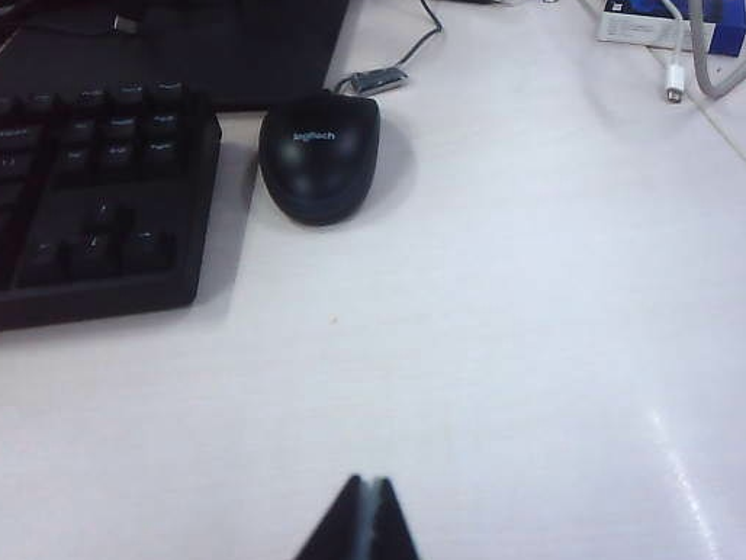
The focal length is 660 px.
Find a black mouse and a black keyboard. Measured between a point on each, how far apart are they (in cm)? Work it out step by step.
Black mouse: at (320, 155), depth ≈ 31.7 cm
Black keyboard: at (67, 198), depth ≈ 29.8 cm
Difference across the image ≈ 11.2 cm
Depth difference = 31.7 − 29.8 = 1.9 cm
Straight-line distance = √(difference across the image² + depth difference²) = √(11.2² + 1.9²) = 11.4 cm
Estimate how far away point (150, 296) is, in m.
0.269
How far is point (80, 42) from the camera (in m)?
0.471
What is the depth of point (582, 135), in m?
0.385
